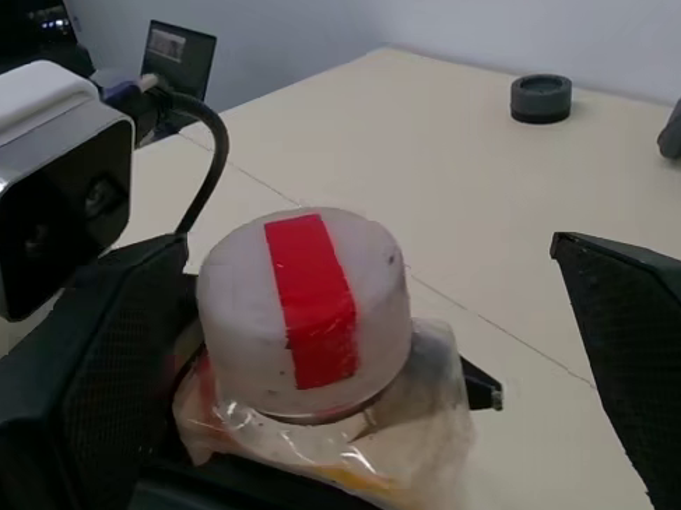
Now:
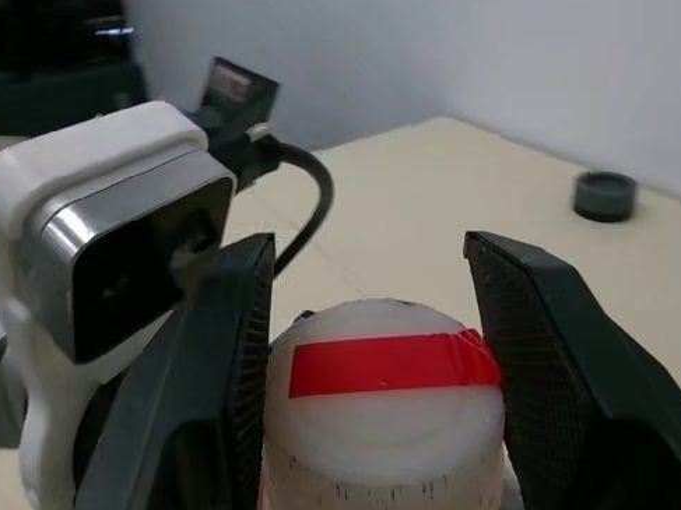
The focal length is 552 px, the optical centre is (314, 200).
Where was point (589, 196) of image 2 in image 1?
[524, 100]
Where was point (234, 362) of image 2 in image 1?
on the gripper
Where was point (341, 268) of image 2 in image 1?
[283, 202]
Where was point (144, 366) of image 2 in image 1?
on the gripper
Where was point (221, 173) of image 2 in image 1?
moved
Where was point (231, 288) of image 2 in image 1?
on the gripper
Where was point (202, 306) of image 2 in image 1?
on the gripper
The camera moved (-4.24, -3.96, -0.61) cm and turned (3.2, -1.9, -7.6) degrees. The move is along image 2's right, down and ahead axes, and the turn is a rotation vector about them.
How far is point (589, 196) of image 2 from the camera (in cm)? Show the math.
Match in image 1: (524, 100)
Lens distortion: small
Corrected for the turn = (524, 100) rotated by (-3.2, 1.9, 7.6) degrees = (553, 160)
Disparity in x = 553 - 589 = -36 px
Pixels from centre = 553 - 314 = 239 px
Depth = (focal length · move right - pixels from centre · move ahead) / disparity = (552 · (-4.24) - 239 · (-0.61)) / (-36) = (-2340.48 - (-145.79)) / (-36) = -2194.69 / (-36) = 61.0 cm
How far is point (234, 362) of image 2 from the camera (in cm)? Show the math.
Match in image 1: it moves with the camera, so can't triangulate
Estimated depth ≈ 6.4 cm
